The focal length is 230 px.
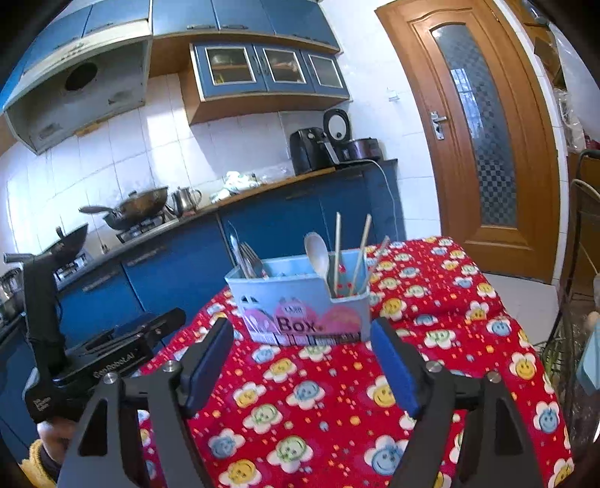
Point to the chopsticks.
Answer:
(338,250)

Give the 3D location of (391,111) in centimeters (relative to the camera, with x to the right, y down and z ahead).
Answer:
(60.7, -99.9, 121.8)

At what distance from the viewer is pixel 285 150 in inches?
57.28

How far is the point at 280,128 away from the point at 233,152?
410mm

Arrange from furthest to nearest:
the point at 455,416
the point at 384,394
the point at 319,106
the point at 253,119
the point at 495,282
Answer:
the point at 319,106, the point at 253,119, the point at 495,282, the point at 384,394, the point at 455,416

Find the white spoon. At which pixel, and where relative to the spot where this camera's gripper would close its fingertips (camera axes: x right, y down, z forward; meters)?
(317, 255), offset (0.021, -0.043, 0.179)

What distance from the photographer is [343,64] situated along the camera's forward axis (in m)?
1.237

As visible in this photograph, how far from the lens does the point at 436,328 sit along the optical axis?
0.264m

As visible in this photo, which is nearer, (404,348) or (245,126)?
(404,348)

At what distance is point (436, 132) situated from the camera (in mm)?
1051

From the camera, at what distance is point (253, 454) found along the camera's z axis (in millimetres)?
160

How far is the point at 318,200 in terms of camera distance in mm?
1035

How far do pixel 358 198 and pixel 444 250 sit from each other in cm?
83.2

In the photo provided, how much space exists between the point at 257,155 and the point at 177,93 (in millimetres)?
687

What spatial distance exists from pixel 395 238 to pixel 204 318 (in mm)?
1373

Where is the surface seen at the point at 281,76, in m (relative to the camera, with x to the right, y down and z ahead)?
(-0.110, -1.075, 1.017)

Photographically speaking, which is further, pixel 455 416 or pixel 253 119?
pixel 253 119

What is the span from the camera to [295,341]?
0.310 metres

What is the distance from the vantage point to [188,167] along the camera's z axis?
110.2 cm

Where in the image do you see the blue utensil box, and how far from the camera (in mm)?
[300, 306], 282 mm
